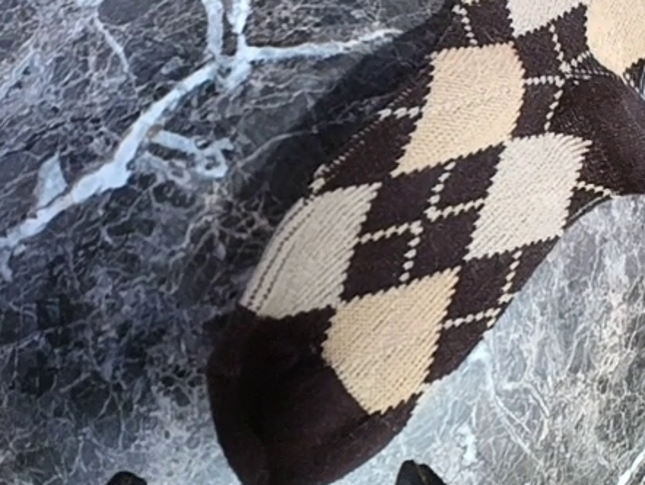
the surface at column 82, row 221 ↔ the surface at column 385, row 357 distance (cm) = 9
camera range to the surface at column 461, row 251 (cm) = 14
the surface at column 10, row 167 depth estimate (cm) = 11
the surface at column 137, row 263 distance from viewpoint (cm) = 12
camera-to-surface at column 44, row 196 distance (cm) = 11
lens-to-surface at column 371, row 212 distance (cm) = 12
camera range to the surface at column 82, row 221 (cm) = 12
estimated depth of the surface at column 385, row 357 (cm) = 13
